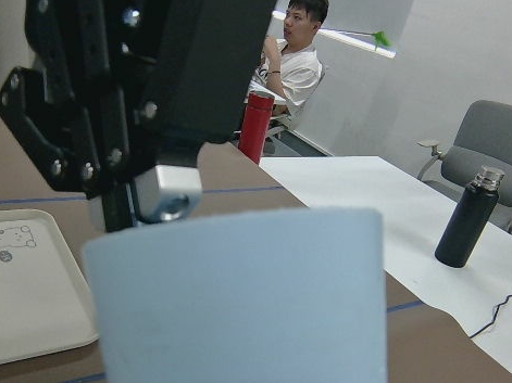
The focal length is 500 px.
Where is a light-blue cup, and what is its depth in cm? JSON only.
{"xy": [241, 322], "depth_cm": 11.2}
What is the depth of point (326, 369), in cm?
11.8
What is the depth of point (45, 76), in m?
0.188
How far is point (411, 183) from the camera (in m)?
1.551
